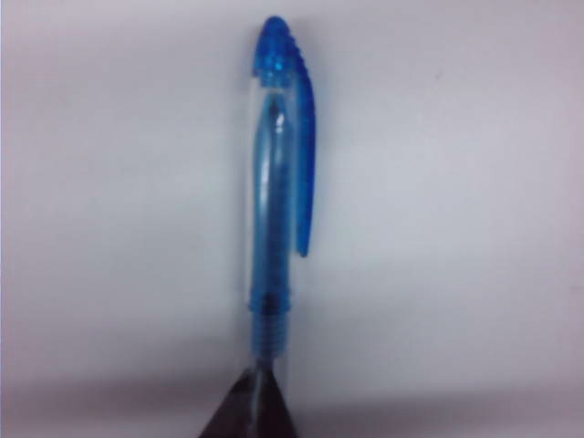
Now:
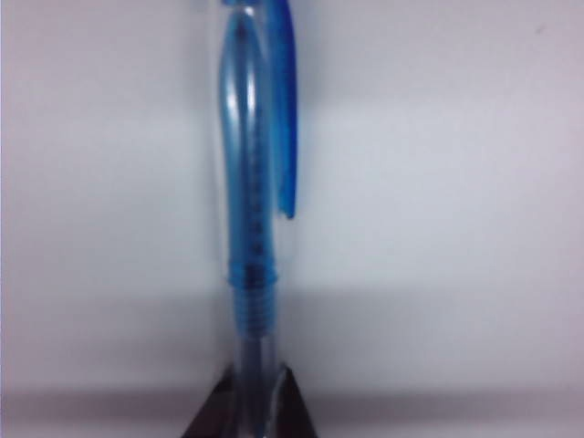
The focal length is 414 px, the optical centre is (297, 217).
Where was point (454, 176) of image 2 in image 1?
[402, 204]
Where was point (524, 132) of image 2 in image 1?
[454, 162]
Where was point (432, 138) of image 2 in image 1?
[378, 175]
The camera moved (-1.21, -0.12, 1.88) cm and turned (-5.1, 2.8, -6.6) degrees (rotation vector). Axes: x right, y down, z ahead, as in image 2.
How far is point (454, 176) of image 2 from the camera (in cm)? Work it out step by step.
Same point in image 1: (402, 204)
Lens distortion: small
With the camera's turn undone = (402, 204) rotated by (5.1, -2.8, 6.6) degrees = (384, 178)
Parallax in x = 384 - 454 = -70 px
Pixels from centre = 384 - 297 = 87 px
Depth = (focal length * move right - pixels from centre * move ahead) / parallax = (414 * (-1.21) - 87 * 1.88) / (-70) = (-500.94 - 163.56) / (-70) = -664.5 / (-70) = 9.5 cm
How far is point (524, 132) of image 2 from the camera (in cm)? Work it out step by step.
Same point in image 1: (454, 162)
Lens distortion: small
With the camera's turn undone = (454, 162) rotated by (5.1, -2.8, 6.6) degrees = (441, 143)
Parallax in x = 441 - 524 = -83 px
Pixels from centre = 441 - 297 = 144 px
Depth = (focal length * move right - pixels from centre * move ahead) / parallax = (414 * (-1.21) - 144 * 1.88) / (-83) = (-500.94 - 270.72) / (-83) = -771.66 / (-83) = 9.3 cm
